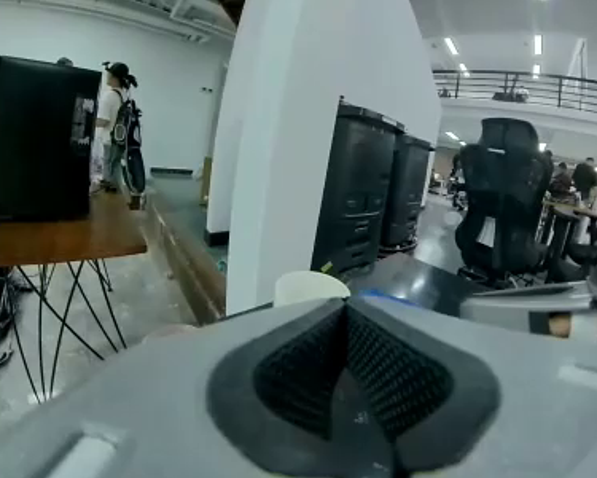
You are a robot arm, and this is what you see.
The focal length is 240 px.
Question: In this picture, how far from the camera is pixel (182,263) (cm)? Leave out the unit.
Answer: 159.9

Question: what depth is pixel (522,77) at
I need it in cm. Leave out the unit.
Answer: 347.7

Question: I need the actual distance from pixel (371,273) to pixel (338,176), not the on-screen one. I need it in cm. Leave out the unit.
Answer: 73.8

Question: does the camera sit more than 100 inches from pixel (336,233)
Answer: no

